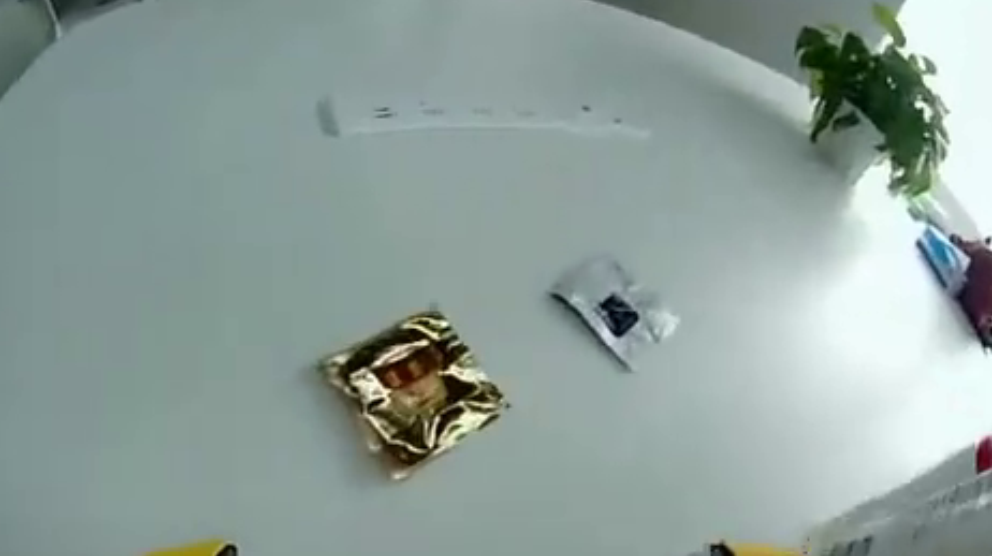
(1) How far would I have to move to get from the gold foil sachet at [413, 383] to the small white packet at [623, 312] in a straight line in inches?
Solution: 5 in.
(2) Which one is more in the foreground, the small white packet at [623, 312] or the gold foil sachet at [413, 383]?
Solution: The gold foil sachet.
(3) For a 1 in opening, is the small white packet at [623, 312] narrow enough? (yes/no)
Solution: No.
